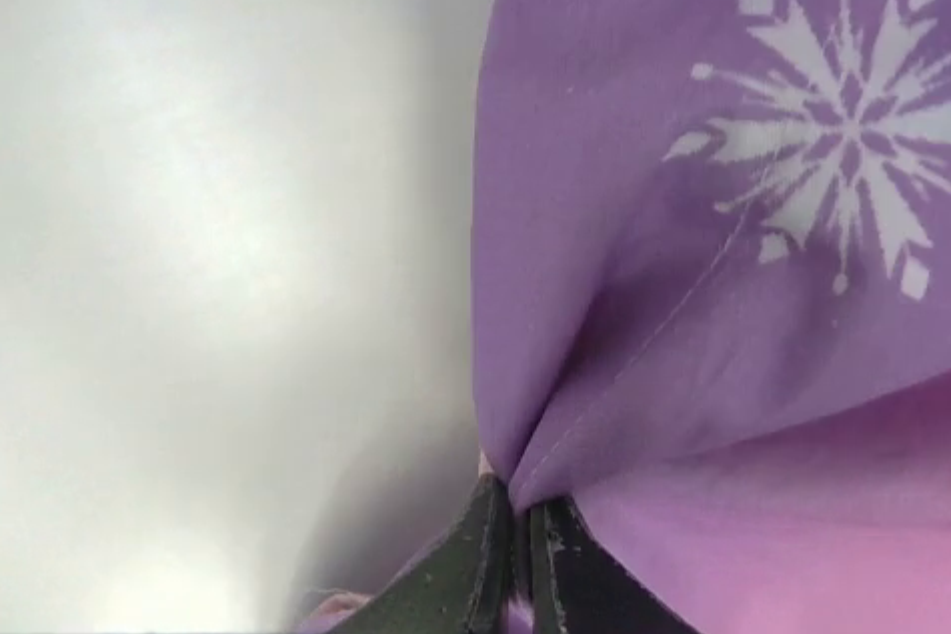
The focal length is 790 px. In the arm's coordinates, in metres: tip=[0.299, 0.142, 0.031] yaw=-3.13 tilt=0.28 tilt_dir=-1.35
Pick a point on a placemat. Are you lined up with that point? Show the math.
Placemat: at (803, 189)
Going straight down, the gripper lands at: (527, 434)
Gap right in the picture ≈ 0.045 m
Gap up in the picture ≈ 0.054 m
Picture right, in the arm's axes = (cos(yaw), sin(yaw)) = (cos(-3.13), sin(-3.13)) = (-1.000, -0.012)
Picture up, in the arm's axes = (-sin(yaw), cos(yaw)) = (0.012, -1.000)
Move = gap right · picture right + gap up · picture up = 0.045 · (-1.000, -0.012) + 0.054 · (0.012, -1.000) = (-0.044, -0.055) m
Goal = tip + move = (0.299, 0.142) + (-0.044, -0.055) = (0.255, 0.087) m
Distance to move = √((-0.044)² + (-0.055)²) = 0.070 m
Lined up (within 0.02 m)? 0.070 ≥ 0.02, so no
